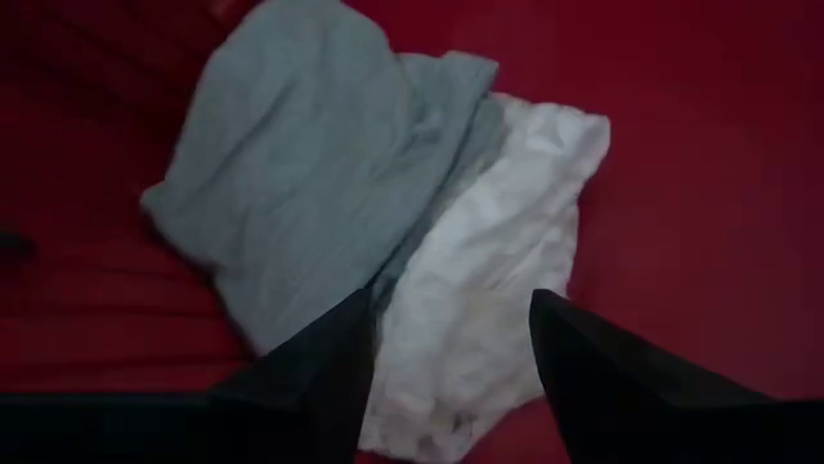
(1) pointing at the light grey garment at pixel (308, 168): required horizontal and vertical move
I need it in metres.
Solution: Left by 0.075 metres, up by 0.005 metres.
(2) Estimate the straight-line distance from the gripper tips to the white garment at pixel (491, 284). I need it in metres.
Solution: Roughly 0.100 metres.
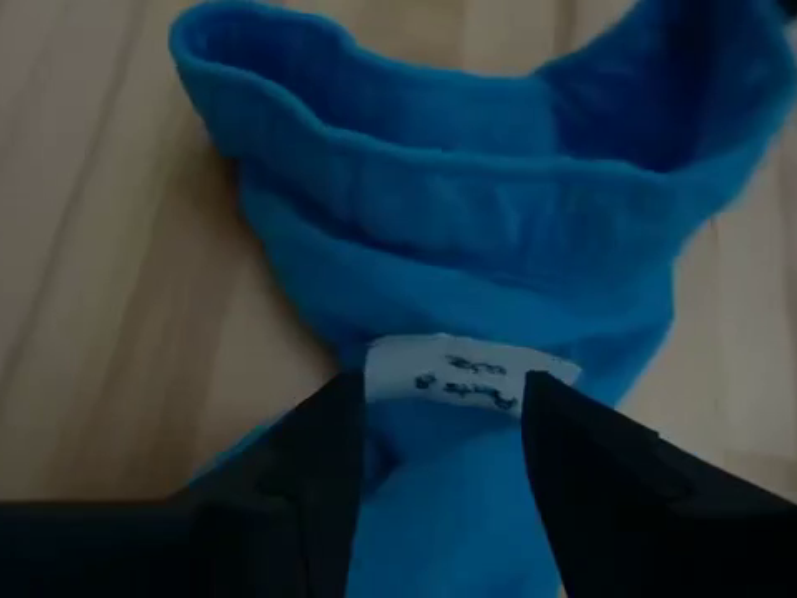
(3) Estimate the straight-line distance from the gripper tips to the white label at pixel (469, 374). I need it in metres.
Solution: Roughly 0.038 metres.
